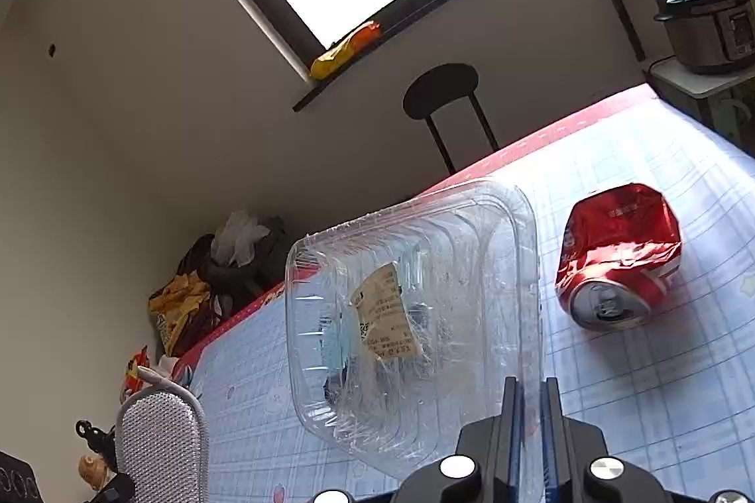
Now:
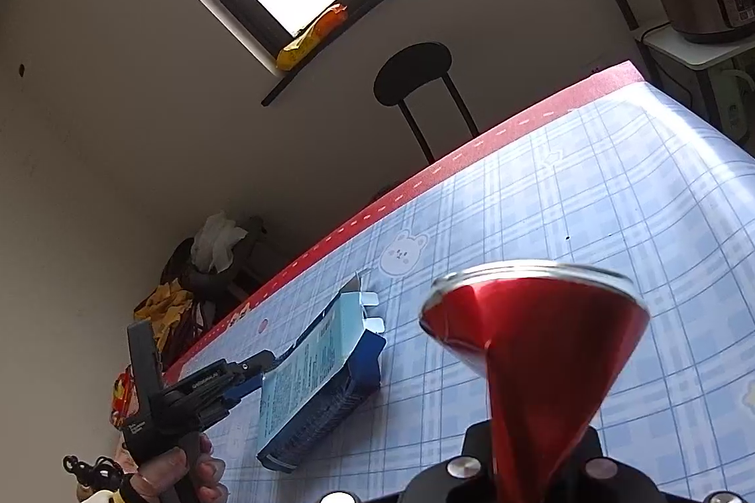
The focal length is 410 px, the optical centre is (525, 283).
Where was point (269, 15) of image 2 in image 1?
[304, 26]
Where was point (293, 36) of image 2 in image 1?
[326, 47]
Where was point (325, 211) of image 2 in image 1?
[345, 218]
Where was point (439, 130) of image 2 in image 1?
[462, 146]
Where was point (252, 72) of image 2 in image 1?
[285, 79]
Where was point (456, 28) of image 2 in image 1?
[481, 53]
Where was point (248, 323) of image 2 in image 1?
[289, 298]
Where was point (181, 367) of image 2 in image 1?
[199, 352]
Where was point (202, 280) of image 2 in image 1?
[221, 273]
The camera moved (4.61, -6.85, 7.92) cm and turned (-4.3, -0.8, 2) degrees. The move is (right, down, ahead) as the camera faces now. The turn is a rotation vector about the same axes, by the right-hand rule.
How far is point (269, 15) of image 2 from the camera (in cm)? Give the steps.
Same point in image 1: (304, 26)
Lens distortion: too large to triangulate
Depth by eye ≈ 86.5 cm
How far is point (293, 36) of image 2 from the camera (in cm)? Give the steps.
Same point in image 1: (326, 47)
Lens distortion: too large to triangulate
Depth by eye ≈ 94.9 cm
